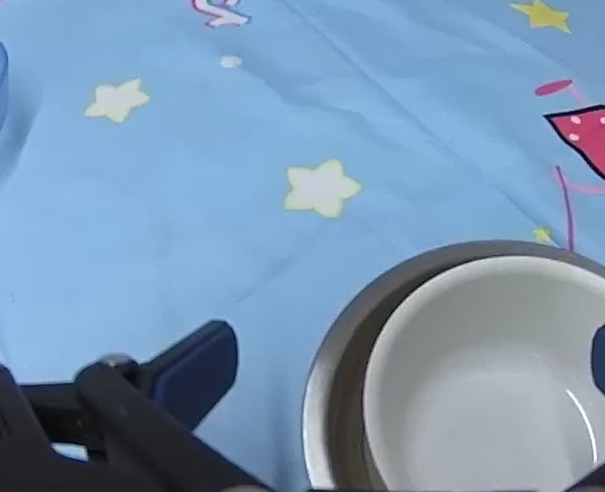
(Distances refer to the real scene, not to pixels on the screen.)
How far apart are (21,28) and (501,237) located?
348 mm

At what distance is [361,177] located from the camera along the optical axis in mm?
294

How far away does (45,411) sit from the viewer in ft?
0.31

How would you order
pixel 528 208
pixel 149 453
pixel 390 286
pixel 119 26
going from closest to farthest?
1. pixel 149 453
2. pixel 390 286
3. pixel 528 208
4. pixel 119 26

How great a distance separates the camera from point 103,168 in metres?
0.29

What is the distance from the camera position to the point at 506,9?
0.40m

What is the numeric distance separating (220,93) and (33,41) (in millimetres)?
152

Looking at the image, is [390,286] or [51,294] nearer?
[390,286]

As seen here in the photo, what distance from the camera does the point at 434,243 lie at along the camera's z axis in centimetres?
27.0

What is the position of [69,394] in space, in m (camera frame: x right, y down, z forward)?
(-0.042, 0.027, 0.099)

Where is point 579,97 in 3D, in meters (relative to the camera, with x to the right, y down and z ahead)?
(0.174, -0.094, 0.339)

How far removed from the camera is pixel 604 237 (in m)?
0.27

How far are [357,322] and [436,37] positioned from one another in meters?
0.25

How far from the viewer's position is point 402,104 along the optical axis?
33.0cm

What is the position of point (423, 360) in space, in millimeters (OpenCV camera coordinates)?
(42, 41, 206)

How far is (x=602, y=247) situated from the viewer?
0.27 m

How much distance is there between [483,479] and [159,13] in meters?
0.35

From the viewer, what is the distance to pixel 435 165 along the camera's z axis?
30.0 centimetres

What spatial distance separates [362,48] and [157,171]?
157 mm

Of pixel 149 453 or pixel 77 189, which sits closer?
pixel 149 453

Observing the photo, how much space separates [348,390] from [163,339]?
9.1cm

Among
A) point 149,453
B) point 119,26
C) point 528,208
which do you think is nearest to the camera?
point 149,453

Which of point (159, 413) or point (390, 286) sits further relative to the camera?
point (390, 286)
